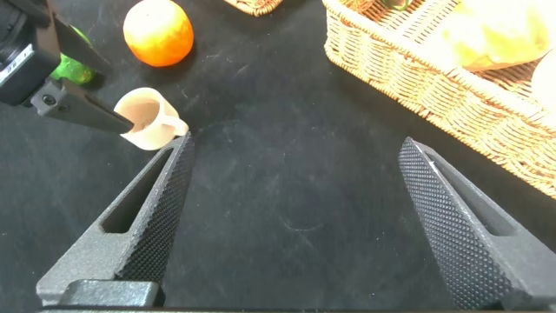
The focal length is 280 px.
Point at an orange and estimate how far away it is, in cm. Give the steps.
Pixel: (157, 24)
Edges: (123, 33), (193, 33)
Size in the image = 193 - 123 = 70 px
Physical size ≈ 7.4 cm
Distance = focal length × physical size / size in the image = 280 × 7.4 / 70 = 29.6 cm
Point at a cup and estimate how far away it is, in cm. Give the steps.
Pixel: (143, 107)
Edges: (125, 137), (169, 103)
Size in the image = √((169 - 125)² + (137 - 103)²) = 56 px
Physical size ≈ 5.2 cm
Distance = focal length × physical size / size in the image = 280 × 5.2 / 56 = 26.0 cm
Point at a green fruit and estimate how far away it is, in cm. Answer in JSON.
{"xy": [74, 70], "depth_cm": 32.0}
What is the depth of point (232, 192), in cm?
26.5
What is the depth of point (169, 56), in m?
0.314
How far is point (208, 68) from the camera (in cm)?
32.4
